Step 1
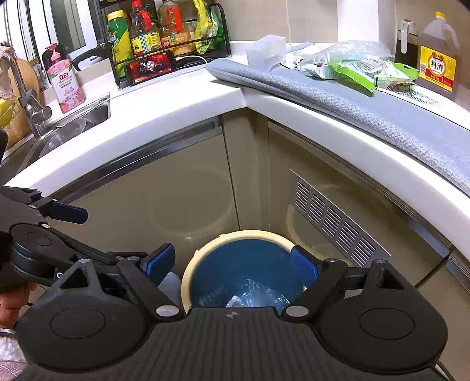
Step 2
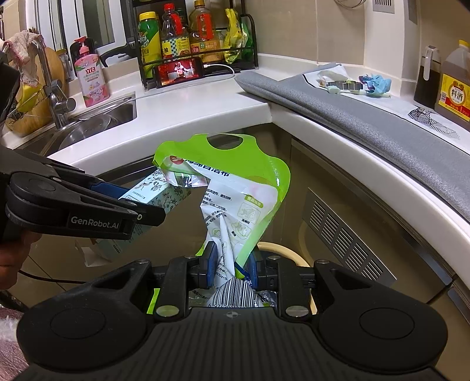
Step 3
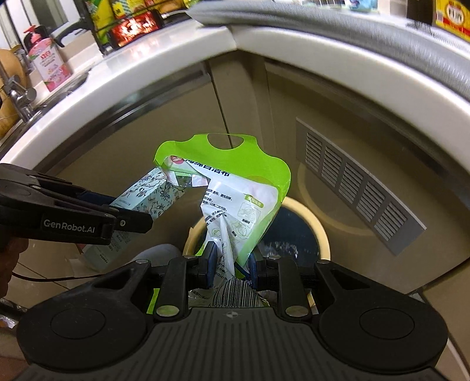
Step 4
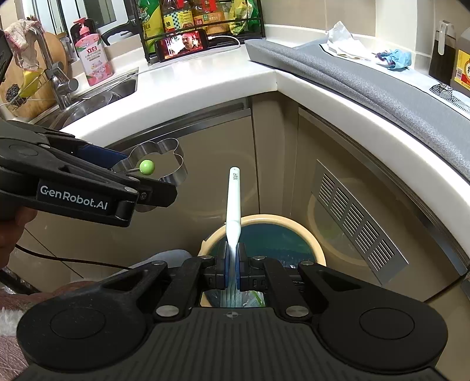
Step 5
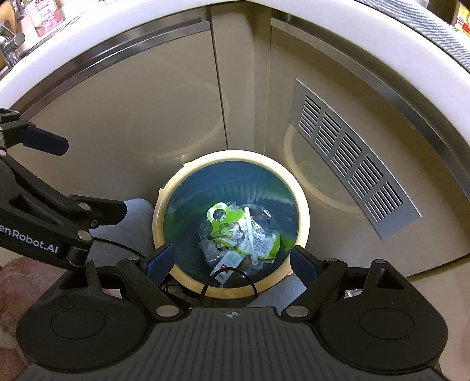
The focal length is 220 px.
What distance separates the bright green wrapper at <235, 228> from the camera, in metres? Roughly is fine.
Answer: Around 0.58m
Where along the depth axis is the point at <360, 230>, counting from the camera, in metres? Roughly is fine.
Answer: Around 0.33m
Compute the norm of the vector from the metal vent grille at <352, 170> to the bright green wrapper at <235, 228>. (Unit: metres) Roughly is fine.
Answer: Around 0.36m
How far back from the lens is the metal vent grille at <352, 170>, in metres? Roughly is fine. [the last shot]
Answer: Around 0.29m
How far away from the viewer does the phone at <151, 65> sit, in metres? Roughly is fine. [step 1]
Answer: Around 0.57m
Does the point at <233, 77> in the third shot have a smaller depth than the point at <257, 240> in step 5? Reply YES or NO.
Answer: YES
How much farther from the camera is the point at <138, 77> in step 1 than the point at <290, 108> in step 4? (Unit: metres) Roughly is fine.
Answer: 0.19m
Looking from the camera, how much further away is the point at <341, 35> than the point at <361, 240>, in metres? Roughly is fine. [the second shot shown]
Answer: Around 0.15m
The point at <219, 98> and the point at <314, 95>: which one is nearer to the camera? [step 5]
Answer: The point at <314, 95>
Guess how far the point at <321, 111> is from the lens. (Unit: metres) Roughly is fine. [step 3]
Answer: Around 0.24m
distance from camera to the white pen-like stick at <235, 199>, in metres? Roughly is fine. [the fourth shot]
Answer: Around 0.19m
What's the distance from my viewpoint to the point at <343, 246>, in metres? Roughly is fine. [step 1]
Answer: Around 0.33m
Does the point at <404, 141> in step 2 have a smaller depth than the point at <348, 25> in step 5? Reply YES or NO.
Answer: NO
